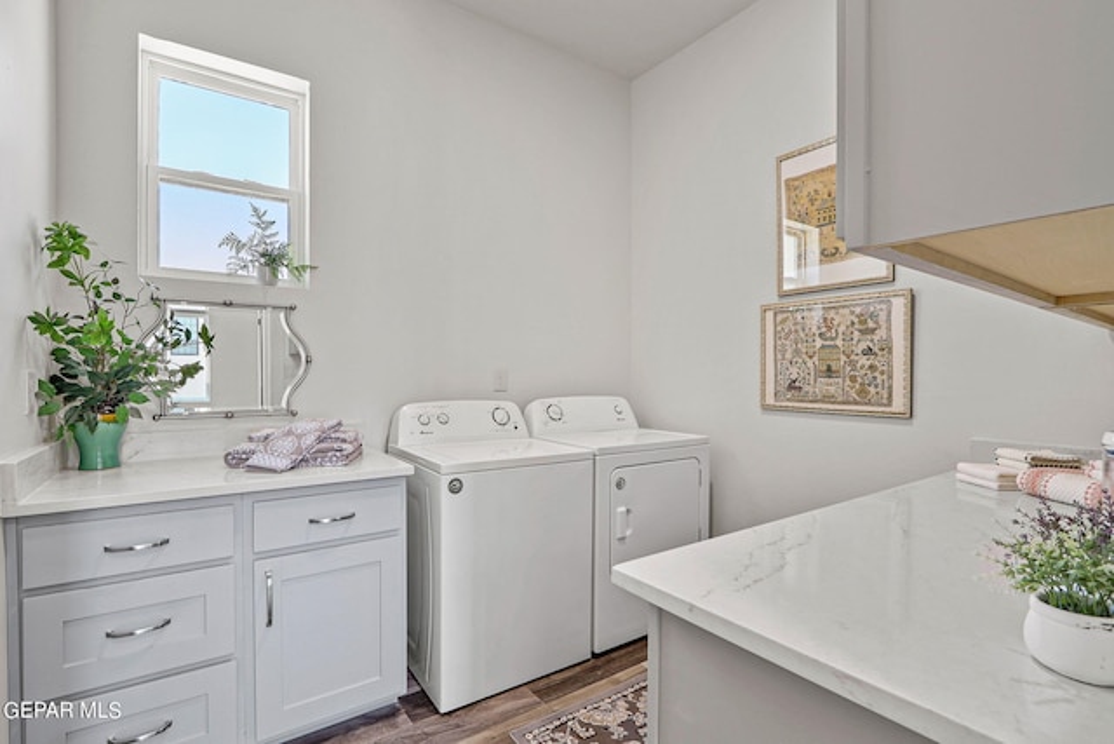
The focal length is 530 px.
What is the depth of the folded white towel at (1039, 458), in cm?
148.1
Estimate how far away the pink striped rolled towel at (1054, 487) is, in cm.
132.0
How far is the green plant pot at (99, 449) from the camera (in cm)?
170.4
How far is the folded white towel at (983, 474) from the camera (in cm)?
149.5
